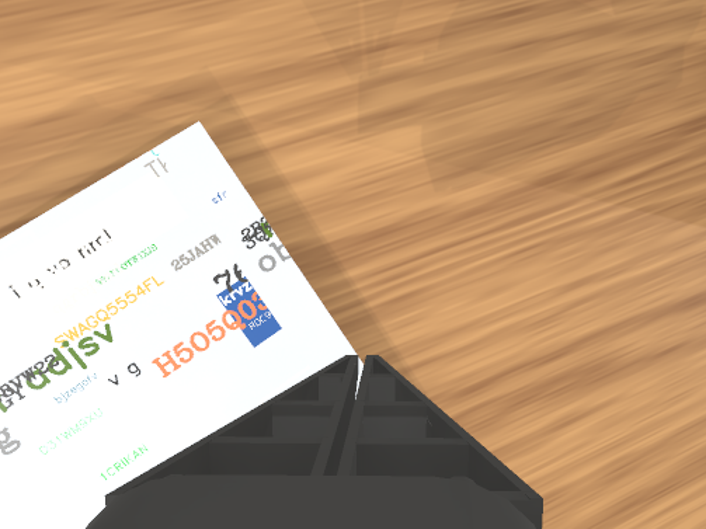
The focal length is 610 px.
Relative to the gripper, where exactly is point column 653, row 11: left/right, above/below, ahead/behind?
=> 11.2cm to the right, 9.8cm up and 11.8cm forward
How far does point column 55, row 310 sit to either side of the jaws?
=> 9.1cm to the left
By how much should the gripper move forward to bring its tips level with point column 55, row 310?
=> Around 2.9cm
